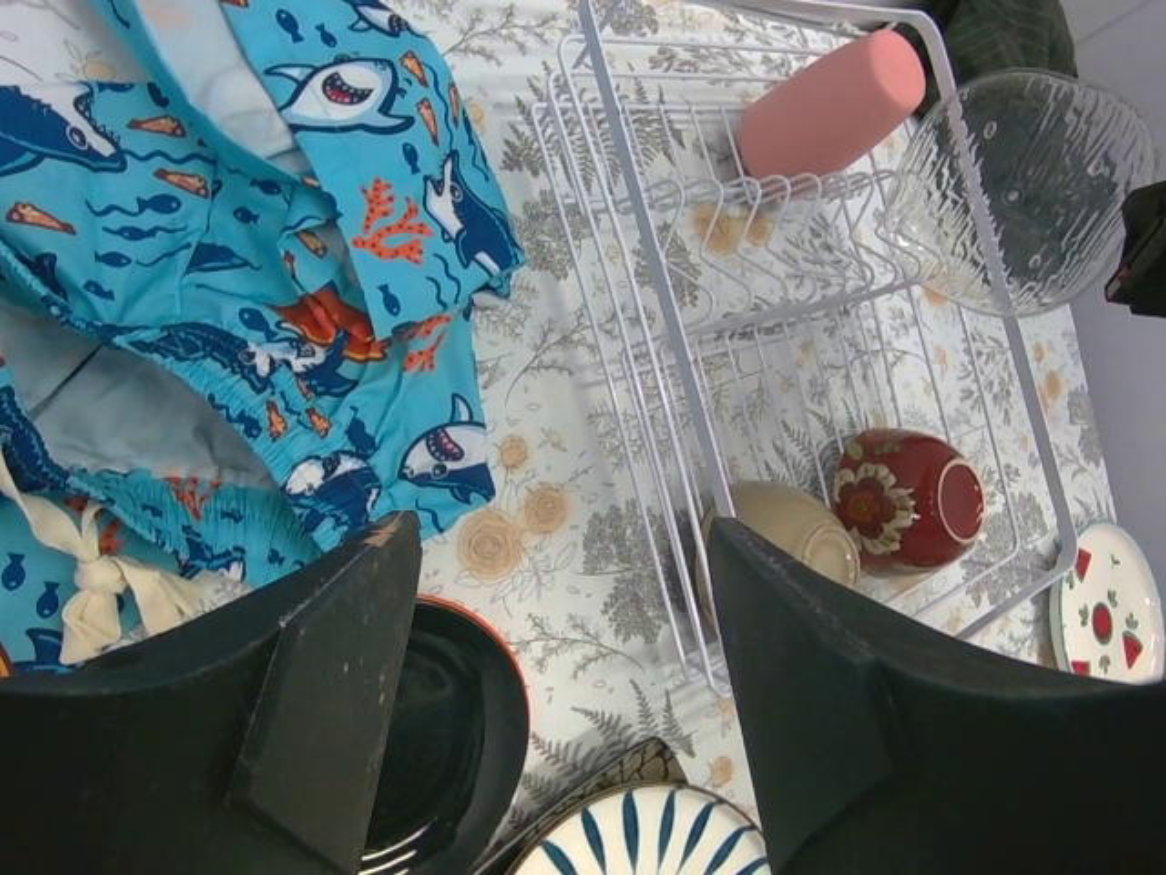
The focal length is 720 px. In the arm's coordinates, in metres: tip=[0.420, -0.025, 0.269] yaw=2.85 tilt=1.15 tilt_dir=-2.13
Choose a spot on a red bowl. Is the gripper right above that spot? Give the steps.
Red bowl: at (908, 496)
Where the gripper would land: (320, 564)
Error right in the picture ≈ 0.366 m
Error up in the picture ≈ 0.050 m
Picture right, in the arm's axes = (cos(yaw), sin(yaw)) = (cos(2.85), sin(2.85)) = (-0.958, 0.287)
Picture up, in the arm's axes = (-sin(yaw), cos(yaw)) = (-0.287, -0.958)
Move = error right × picture right + error up × picture up = 0.366 × (-0.958, 0.287) + 0.050 × (-0.287, -0.958) = (-0.365, 0.057) m
Goal = tip + move = (0.420, -0.025) + (-0.365, 0.057) = (0.055, 0.032) m
Length of the move = √((-0.365)² + 0.057²) = 0.369 m
Lined up (within 0.02 m)? 0.369 ≥ 0.02, so no
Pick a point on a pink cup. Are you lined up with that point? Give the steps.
Pink cup: at (815, 123)
Where the gripper would land: (320, 564)
Error right in the picture ≈ 0.274 m
Error up in the picture ≈ 0.289 m
Picture right, in the arm's axes = (cos(yaw), sin(yaw)) = (cos(2.85), sin(2.85)) = (-0.958, 0.287)
Picture up, in the arm's axes = (-sin(yaw), cos(yaw)) = (-0.287, -0.958)
Move = error right × picture right + error up × picture up = 0.274 × (-0.958, 0.287) + 0.289 × (-0.287, -0.958) = (-0.345, -0.198) m
Goal = tip + move = (0.420, -0.025) + (-0.345, -0.198) = (0.075, -0.223) m
Length of the move = √((-0.345)² + (-0.198)²) = 0.398 m
Lined up (within 0.02 m)? 0.398 ≥ 0.02, so no
